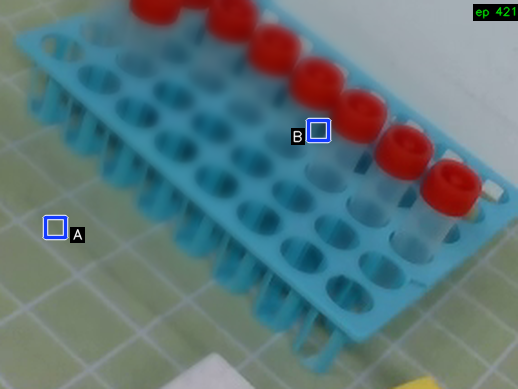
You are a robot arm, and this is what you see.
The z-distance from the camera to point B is 650 mm.
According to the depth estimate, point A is 617 mm from the camera.
